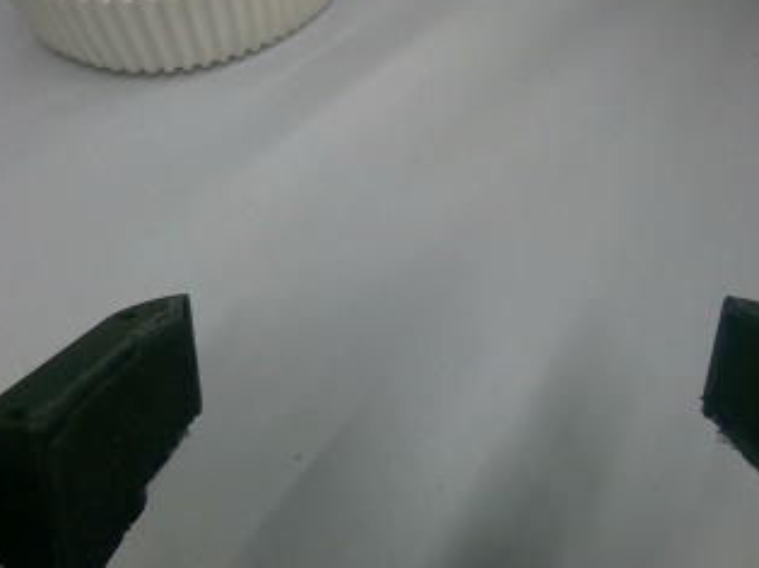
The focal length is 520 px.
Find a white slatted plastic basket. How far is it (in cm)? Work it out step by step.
Position in the image: (128, 32)
Edge pixels: (34, 31), (295, 31)
Size in pixels = 295 - 34 = 261 px
Actual size ~ 10.2 cm
Distance from the camera = focal length * actual size / size in pixels = 520 * 10.2 / 261 = 20.3 cm
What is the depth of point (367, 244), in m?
0.169
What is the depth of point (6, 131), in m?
0.193
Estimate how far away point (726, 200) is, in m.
0.187
